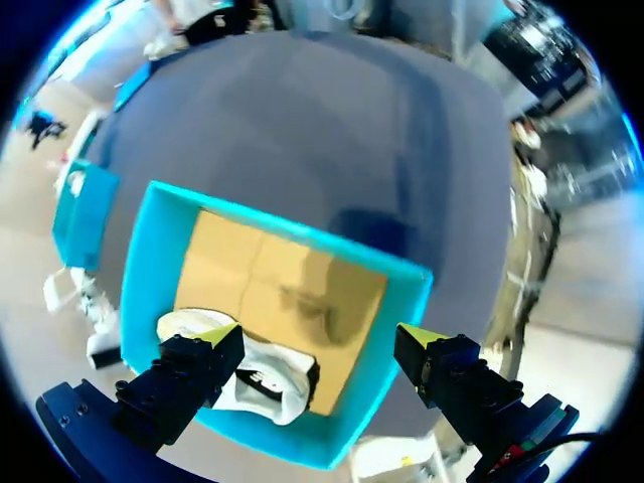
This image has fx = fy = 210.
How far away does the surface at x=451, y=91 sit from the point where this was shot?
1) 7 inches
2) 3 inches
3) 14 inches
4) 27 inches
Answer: 3) 14 inches
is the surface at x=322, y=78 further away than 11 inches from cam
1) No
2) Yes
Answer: 2) Yes
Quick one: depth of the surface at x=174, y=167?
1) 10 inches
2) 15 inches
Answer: 2) 15 inches
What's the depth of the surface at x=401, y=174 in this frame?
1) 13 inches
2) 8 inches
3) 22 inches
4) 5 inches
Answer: 1) 13 inches
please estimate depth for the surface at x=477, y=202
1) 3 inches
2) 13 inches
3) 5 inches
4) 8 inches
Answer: 2) 13 inches
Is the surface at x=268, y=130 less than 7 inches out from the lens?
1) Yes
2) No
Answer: 2) No
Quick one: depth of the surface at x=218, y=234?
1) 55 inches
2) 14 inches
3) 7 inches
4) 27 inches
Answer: 2) 14 inches
